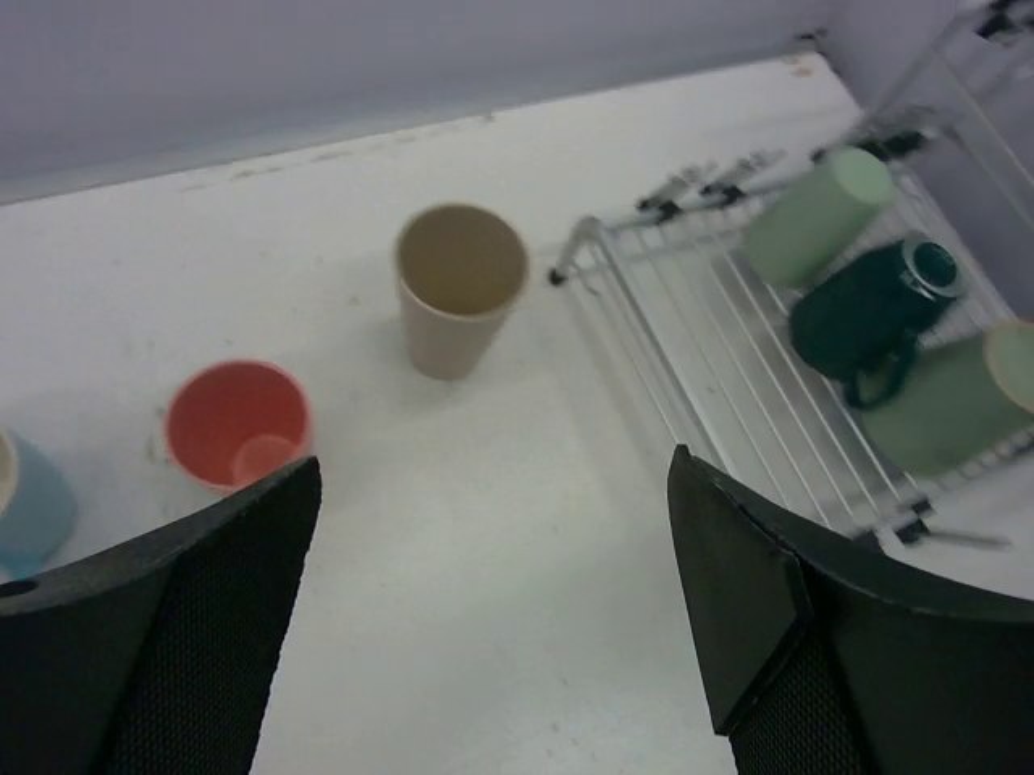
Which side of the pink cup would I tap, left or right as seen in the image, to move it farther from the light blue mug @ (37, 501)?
left
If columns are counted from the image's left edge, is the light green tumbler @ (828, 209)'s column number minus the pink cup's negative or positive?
positive
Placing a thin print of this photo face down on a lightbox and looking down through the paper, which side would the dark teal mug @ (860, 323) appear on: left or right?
left
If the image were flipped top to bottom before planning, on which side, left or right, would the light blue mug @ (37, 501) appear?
left
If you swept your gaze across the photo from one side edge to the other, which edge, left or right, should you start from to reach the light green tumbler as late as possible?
left
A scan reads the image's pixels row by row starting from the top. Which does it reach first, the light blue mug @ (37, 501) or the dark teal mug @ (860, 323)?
the dark teal mug
